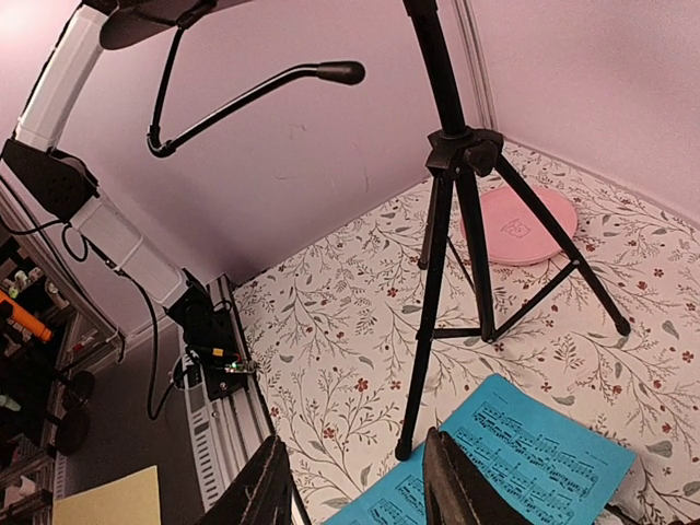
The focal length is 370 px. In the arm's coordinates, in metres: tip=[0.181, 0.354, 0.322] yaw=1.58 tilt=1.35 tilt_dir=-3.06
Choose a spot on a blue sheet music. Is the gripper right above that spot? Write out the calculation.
Blue sheet music: at (558, 470)
Going straight down, the gripper lands: below the image
Gap right in the image ≈ 0.110 m
Gap up in the image ≈ 0.054 m
Image right, in the arm's axes = (cos(yaw), sin(yaw)) = (cos(1.58), sin(1.58)) = (-0.009, 1.000)
Image up, in the arm's axes = (-sin(yaw), cos(yaw)) = (-1.000, -0.009)
Move = gap right * image right + gap up * image up = 0.110 * (-0.009, 1.000) + 0.054 * (-1.000, -0.009) = (-0.055, 0.110) m
New position = tip + move = (0.181, 0.354) + (-0.055, 0.110) = (0.126, 0.464) m
Distance to move = sqrt((-0.055)^2 + 0.110^2) = 0.123 m
Lined up (within 0.02 m)? 0.123 >= 0.02, so no
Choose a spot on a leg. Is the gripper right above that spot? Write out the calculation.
Leg: at (443, 185)
Going straight down, the gripper lands: below the image
Gap right in the image ≈ 0.058 m
Gap up in the image ≈ 0.211 m
Image right, in the arm's axes = (cos(yaw), sin(yaw)) = (cos(1.58), sin(1.58)) = (-0.009, 1.000)
Image up, in the arm's axes = (-sin(yaw), cos(yaw)) = (-1.000, -0.009)
Move = gap right * image right + gap up * image up = 0.058 * (-0.009, 1.000) + 0.211 * (-1.000, -0.009) = (-0.212, 0.056) m
New position = tip + move = (0.181, 0.354) + (-0.212, 0.056) = (-0.031, 0.410) m
Distance to move = sqrt((-0.212)^2 + 0.056^2) = 0.219 m
Lined up (within 0.02 m)? 0.219 >= 0.02, so no
